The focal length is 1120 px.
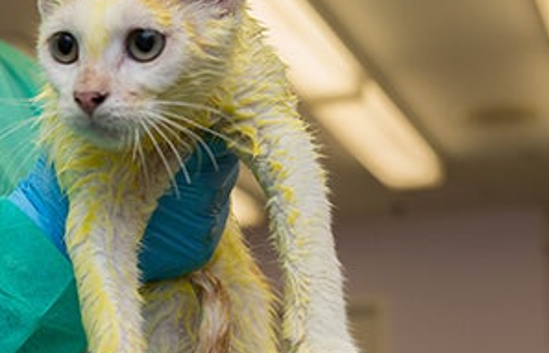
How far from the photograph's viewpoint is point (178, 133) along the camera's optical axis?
76 centimetres

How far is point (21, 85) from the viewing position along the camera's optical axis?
4.12 feet

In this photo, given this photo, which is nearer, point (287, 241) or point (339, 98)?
point (287, 241)

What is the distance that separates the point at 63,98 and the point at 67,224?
0.09 metres

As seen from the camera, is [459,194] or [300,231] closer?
[300,231]

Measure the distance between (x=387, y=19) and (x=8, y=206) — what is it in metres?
3.77

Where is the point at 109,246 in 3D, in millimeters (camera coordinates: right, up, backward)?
(-111, -48, -747)

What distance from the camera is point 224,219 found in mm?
848

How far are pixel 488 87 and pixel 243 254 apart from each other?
4.43 m

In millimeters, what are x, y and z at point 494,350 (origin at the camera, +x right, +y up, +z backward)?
(1331, -1065, -7092)

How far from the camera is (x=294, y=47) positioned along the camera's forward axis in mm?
4324

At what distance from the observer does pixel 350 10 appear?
4.35 meters

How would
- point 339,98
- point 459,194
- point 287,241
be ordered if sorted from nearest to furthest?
point 287,241 < point 339,98 < point 459,194

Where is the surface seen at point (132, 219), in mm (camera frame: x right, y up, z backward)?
(-98, -29, -764)

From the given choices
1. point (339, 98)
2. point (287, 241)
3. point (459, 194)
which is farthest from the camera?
point (459, 194)

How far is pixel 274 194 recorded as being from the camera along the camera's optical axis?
746 millimetres

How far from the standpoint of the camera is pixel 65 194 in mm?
782

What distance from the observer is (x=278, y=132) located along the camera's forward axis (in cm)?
77

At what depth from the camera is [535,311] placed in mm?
7122

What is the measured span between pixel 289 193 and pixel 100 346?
0.16 meters

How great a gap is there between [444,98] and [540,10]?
0.98 metres

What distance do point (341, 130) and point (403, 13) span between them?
1.08m

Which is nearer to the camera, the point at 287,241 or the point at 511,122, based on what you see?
the point at 287,241
